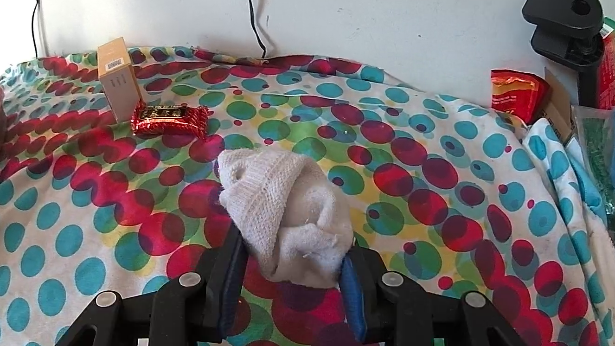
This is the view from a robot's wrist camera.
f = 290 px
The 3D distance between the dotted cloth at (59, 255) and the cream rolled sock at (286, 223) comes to 15.3 centimetres.
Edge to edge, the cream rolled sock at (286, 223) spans 4.2 centimetres.
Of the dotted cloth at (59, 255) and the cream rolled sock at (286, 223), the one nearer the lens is the cream rolled sock.
